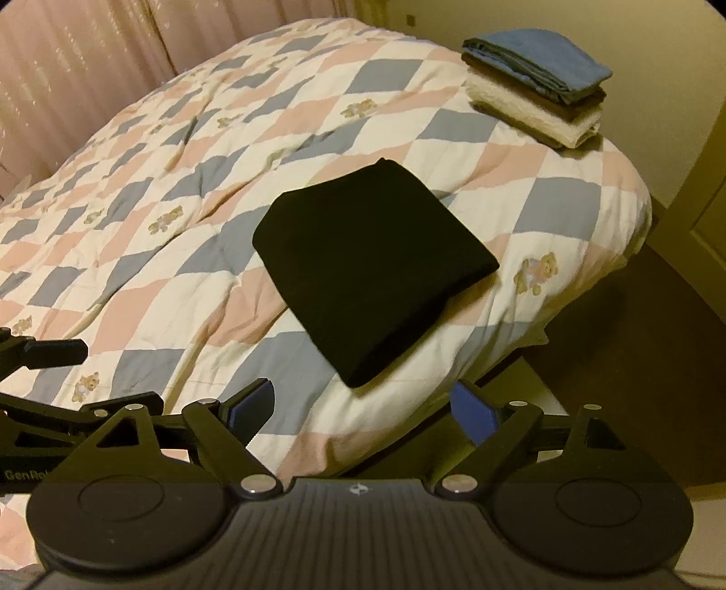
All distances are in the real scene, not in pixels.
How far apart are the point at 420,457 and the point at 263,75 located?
122.1 centimetres

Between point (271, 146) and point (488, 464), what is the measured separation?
694 millimetres

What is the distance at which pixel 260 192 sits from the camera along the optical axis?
0.549 meters

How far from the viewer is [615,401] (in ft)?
2.660

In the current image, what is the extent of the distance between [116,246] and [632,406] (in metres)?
1.459

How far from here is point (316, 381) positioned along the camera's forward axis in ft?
1.212

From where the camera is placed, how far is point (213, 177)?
61.3cm

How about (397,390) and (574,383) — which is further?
(574,383)

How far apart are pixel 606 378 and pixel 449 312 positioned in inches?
32.95

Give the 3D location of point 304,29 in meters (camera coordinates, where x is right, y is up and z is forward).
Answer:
(-0.235, 1.133, 1.012)

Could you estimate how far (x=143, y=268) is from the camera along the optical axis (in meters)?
0.514

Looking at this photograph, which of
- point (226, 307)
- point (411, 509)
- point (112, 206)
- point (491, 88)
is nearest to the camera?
point (411, 509)

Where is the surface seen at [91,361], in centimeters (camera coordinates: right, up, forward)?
(-46.0, -8.8, 43.7)

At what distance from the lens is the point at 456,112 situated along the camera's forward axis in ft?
1.947

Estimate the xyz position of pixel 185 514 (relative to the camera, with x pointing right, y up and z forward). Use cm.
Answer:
(-3.0, -3.5, 4.5)

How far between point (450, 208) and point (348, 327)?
25.5cm

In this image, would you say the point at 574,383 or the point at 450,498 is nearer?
the point at 450,498

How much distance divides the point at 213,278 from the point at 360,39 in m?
0.874

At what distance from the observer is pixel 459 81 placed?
26.10 inches

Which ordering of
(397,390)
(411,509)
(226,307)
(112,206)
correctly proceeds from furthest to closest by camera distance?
1. (112,206)
2. (226,307)
3. (397,390)
4. (411,509)

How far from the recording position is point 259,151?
61.5 cm

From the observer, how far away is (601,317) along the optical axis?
94.1 cm

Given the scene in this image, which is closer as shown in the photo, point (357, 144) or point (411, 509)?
point (411, 509)
